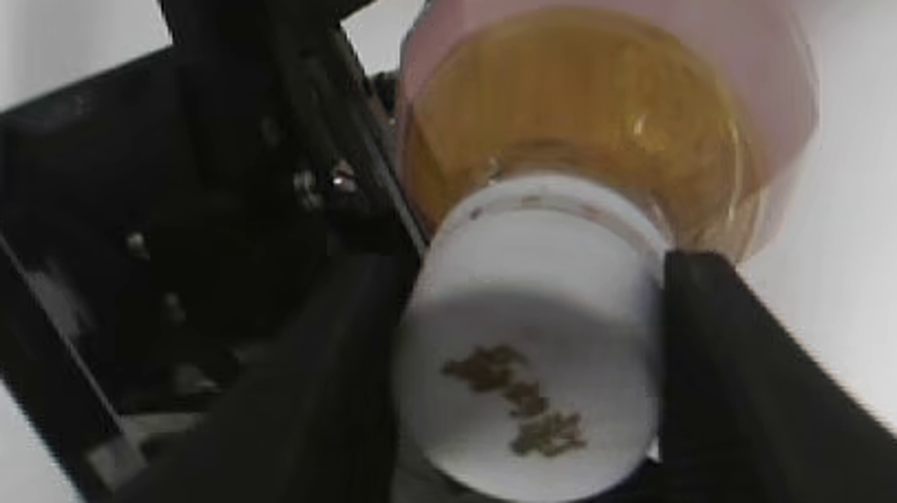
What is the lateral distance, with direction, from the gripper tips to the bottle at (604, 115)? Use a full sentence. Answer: The lateral offset of the bottle at (604, 115) from the gripper fingertips is 10 millimeters right.
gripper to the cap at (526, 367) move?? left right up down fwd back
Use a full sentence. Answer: From the current fingertip position, the cap at (526, 367) is reached by moving 1 millimeter left, 1 millimeter down and 5 millimeters back.
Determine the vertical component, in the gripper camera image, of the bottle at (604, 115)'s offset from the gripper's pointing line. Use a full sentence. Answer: Relative to where the jaws point in the wrist view, the bottle at (604, 115) is 11 millimeters up.
